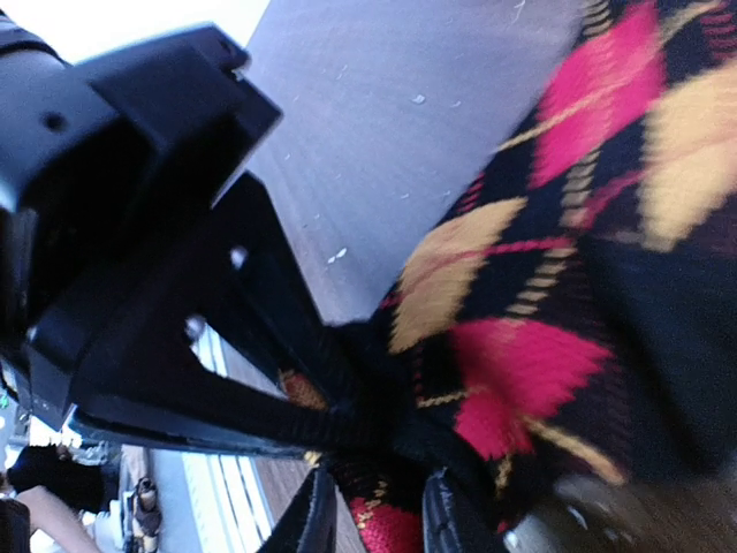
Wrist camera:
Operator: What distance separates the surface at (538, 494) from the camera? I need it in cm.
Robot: Approximately 8 centimetres
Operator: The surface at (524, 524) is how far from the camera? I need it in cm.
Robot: Approximately 8 centimetres
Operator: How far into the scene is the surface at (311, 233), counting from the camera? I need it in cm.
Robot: Approximately 18 centimetres
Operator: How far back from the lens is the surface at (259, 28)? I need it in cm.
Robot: Approximately 42 centimetres
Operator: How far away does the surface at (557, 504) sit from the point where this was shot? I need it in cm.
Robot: Approximately 7 centimetres
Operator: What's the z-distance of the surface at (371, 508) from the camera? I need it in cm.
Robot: Approximately 9 centimetres
